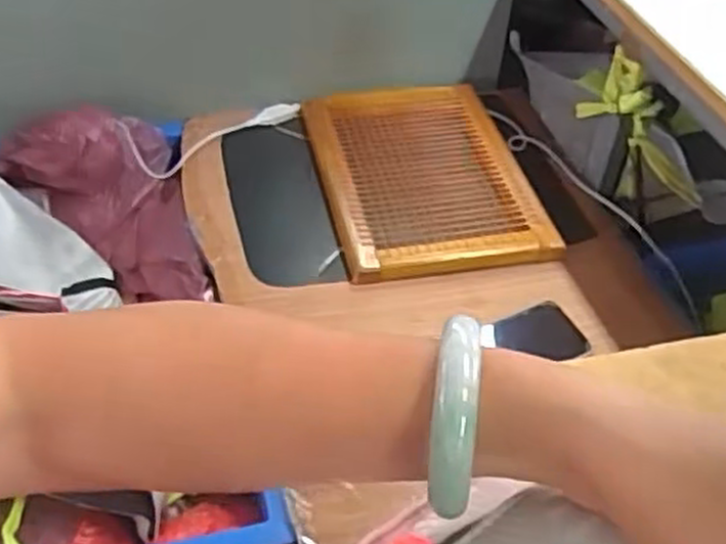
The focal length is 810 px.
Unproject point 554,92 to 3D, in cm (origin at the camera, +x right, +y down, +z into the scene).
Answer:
(26.1, -24.6, 111.6)

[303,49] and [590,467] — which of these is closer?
[590,467]

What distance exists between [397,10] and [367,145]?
193 millimetres

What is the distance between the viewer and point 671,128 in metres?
1.196

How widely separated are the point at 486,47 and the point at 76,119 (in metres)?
0.534

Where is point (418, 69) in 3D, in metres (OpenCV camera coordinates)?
(0.076, -0.279, 1.112)

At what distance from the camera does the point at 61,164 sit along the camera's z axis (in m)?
0.959

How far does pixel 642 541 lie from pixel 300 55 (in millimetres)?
935

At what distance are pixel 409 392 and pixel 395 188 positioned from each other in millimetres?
693

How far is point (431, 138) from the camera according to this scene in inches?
39.59

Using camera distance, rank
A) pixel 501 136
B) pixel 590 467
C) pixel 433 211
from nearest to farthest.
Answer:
pixel 590 467, pixel 433 211, pixel 501 136

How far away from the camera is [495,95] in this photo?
3.695ft

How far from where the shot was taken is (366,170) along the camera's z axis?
3.201ft

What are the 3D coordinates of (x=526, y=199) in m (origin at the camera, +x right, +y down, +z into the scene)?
(0.194, -0.086, 0.967)

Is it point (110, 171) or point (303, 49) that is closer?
point (110, 171)

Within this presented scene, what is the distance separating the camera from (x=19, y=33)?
93.9 cm

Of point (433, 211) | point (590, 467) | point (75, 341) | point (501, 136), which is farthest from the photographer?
point (501, 136)

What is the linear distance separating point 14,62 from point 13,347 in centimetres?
77.1

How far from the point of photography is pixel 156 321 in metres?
0.303

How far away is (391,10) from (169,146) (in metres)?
0.337

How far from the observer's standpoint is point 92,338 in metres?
0.301

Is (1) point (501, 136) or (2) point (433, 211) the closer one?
(2) point (433, 211)

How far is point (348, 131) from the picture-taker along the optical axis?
1.016 meters
